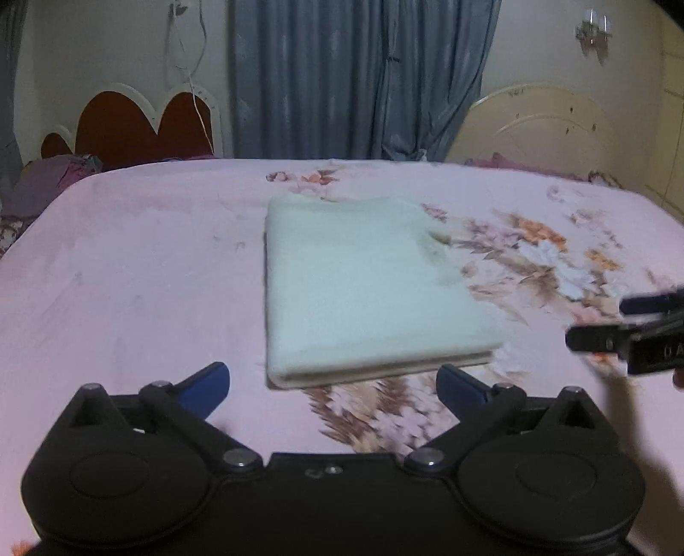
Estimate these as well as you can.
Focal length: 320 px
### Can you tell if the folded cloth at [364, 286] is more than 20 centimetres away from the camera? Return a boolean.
True

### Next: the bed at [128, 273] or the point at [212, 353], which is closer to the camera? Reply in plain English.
Out of the bed at [128, 273] and the point at [212, 353], closest to the camera is the point at [212, 353].

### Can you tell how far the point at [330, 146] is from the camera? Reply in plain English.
The point at [330, 146] lies at roughly 160.5 centimetres from the camera.

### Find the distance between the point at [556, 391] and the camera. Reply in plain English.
The point at [556, 391] is at a depth of 20.1 centimetres.

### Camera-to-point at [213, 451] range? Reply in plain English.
The depth of the point at [213, 451] is 6.2 centimetres.

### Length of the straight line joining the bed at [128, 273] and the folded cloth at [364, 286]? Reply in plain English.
A straight line from the bed at [128, 273] to the folded cloth at [364, 286] would be 26.2 centimetres long.

